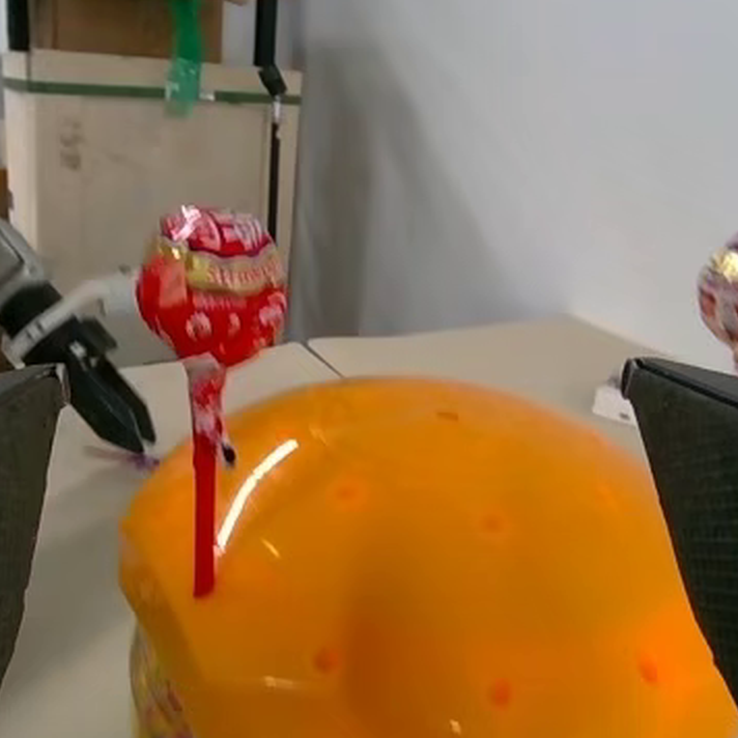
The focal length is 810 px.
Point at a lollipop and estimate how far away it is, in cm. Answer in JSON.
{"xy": [212, 299], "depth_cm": 14.8}
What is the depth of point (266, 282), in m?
0.153
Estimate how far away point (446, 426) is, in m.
0.184
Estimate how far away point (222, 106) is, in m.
1.011
